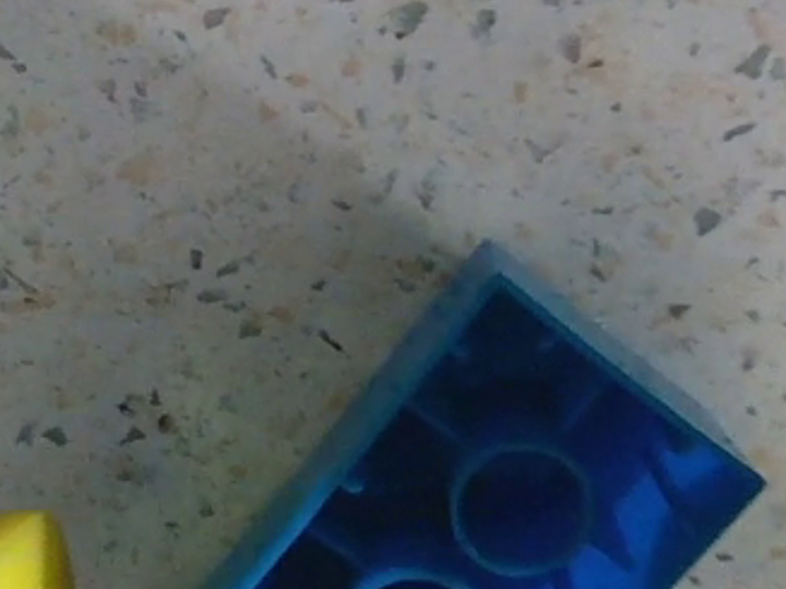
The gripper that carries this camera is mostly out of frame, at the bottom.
Depth to the blue lego at <441, 570>, please. No need to be exact. Tell me briefly.

About 88 mm.

